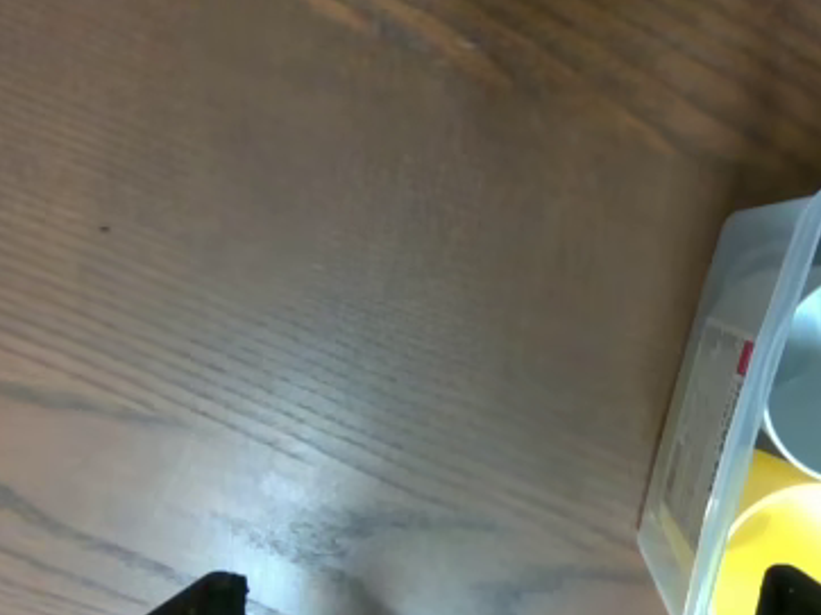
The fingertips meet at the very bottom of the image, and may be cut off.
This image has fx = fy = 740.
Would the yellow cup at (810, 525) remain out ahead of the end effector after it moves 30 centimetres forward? No
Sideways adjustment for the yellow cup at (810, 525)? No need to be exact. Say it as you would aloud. Right by twelve centimetres
